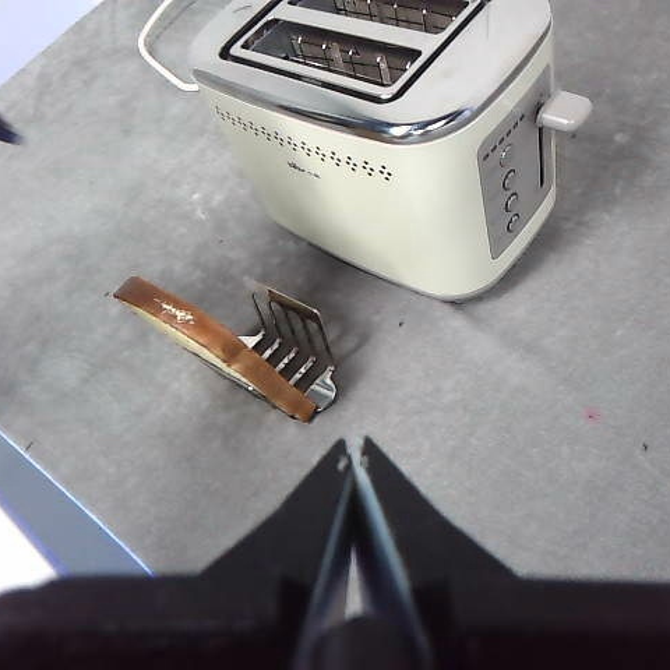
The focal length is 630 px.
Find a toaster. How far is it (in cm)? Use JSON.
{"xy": [385, 183], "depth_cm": 39.6}
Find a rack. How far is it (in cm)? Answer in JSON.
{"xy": [291, 351], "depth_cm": 51.4}
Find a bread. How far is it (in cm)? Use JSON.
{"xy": [211, 345], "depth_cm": 37.3}
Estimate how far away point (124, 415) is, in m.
0.524
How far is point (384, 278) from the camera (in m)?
0.516
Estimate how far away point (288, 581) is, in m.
0.064
